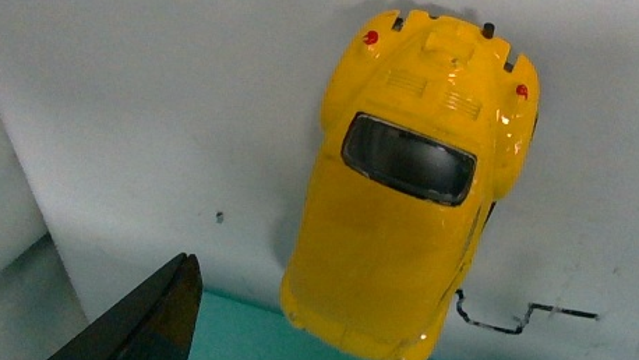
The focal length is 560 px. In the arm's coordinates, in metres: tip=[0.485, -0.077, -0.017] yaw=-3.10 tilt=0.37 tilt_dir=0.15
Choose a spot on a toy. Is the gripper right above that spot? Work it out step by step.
Toy: pixel (429, 112)
Going straight down, the gripper lands at: (427, 227)
Gap right in the picture ≈ -0.004 m
Gap up in the picture ≈ 0.020 m
Picture right, in the arm's axes = (cos(yaw), sin(yaw)) = (cos(-3.10), sin(-3.10)) = (-0.999, -0.042)
Picture up, in the arm's axes = (-sin(yaw), cos(yaw)) = (0.042, -0.999)
Move = gap right × picture right + gap up × picture up = -0.004 × (-0.999, -0.042) + 0.020 × (0.042, -0.999) = (0.005, -0.020) m
Target = tip + move = (0.485, -0.077) + (0.005, -0.020) = (0.490, -0.097) m
Distance to move = √(0.005² + (-0.020)²) = 0.021 m
Lined up (within 0.02 m)? 0.021 ≥ 0.02, so no
